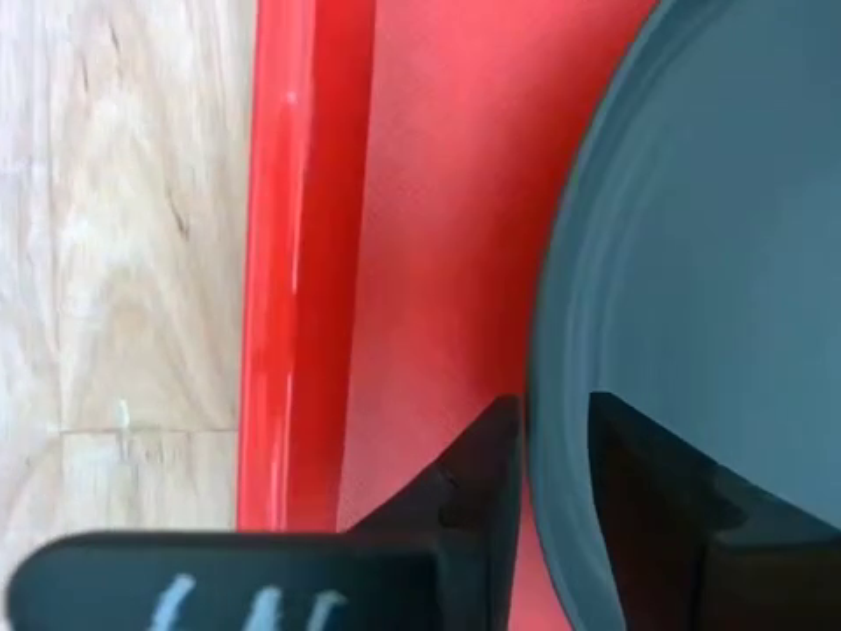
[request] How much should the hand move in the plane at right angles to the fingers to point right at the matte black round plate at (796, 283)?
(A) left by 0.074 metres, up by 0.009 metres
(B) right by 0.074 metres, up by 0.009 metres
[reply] (B)
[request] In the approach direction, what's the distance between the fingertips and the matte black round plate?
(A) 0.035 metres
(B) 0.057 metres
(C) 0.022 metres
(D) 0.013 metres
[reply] (B)
